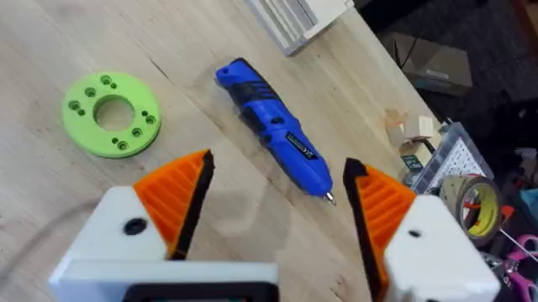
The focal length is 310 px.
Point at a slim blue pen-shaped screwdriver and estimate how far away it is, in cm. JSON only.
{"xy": [273, 132], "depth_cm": 36.7}
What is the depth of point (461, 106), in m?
2.02
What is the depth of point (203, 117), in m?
0.37
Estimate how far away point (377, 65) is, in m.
0.51
